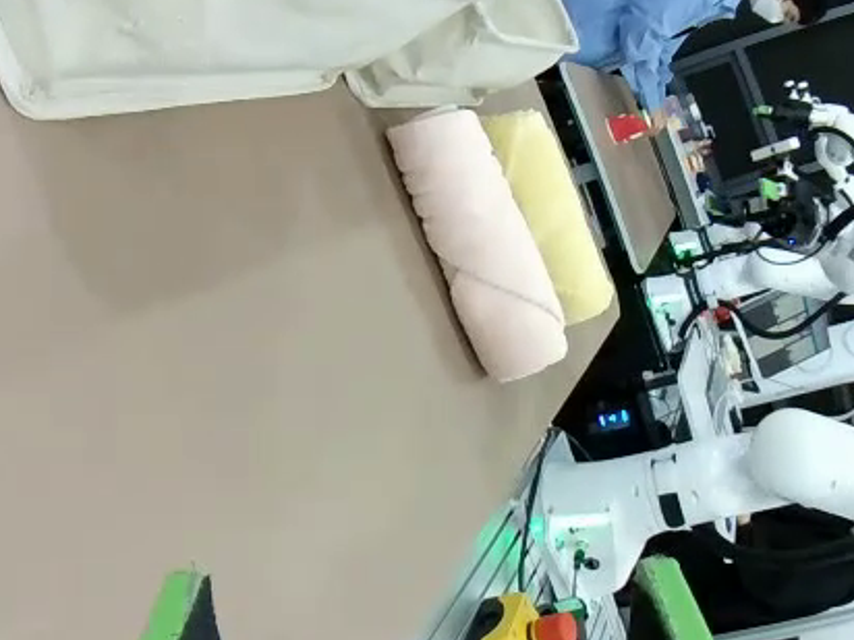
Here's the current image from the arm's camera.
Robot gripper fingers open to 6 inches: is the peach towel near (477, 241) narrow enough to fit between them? yes
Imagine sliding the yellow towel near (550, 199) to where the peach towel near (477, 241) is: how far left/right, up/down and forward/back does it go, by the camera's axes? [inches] left: 3.2 inches, down: 2.6 inches, back: 5.5 inches
